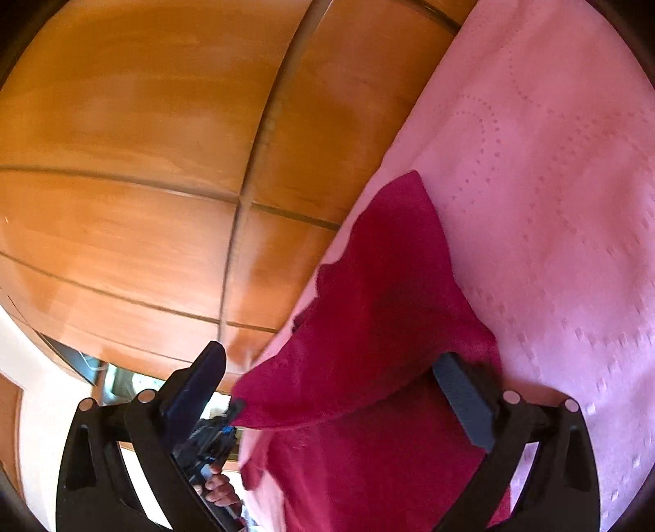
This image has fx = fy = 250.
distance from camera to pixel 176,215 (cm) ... 35
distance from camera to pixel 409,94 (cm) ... 24
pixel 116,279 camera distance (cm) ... 43
